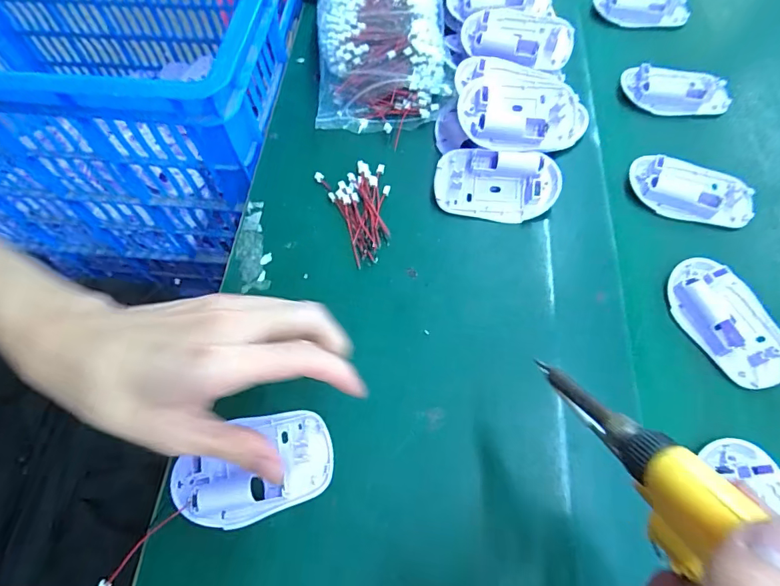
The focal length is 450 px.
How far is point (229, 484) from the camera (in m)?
0.271
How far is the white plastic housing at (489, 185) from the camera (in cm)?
36.3
